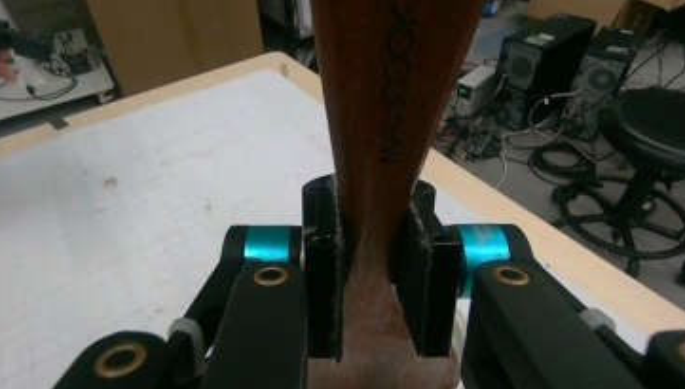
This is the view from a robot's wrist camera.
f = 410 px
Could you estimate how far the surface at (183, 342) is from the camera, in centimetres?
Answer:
Roughly 6.0 centimetres.
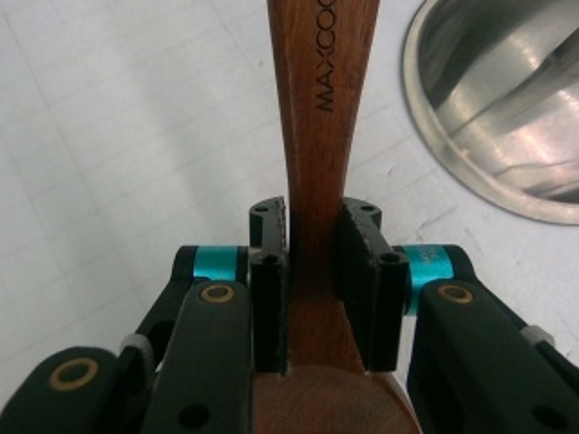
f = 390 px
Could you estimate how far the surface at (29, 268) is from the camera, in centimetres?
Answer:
Roughly 16.1 centimetres.
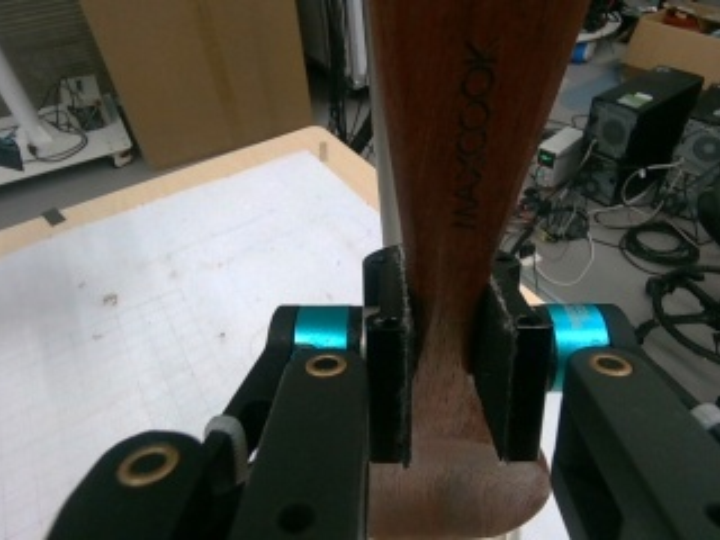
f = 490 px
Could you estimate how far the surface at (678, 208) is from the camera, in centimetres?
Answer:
Roughly 154.7 centimetres.
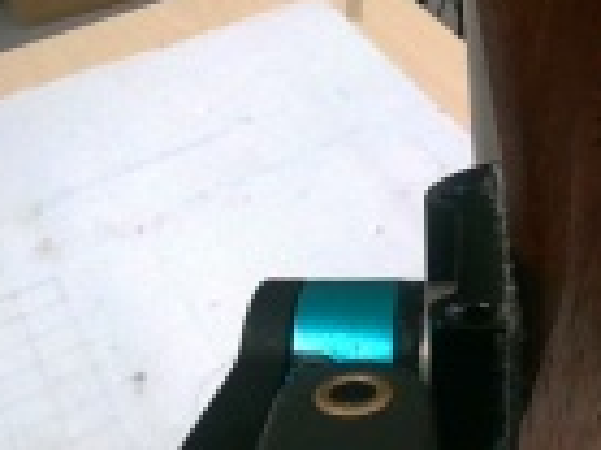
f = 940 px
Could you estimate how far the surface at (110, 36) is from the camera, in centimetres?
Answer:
Roughly 78.2 centimetres.
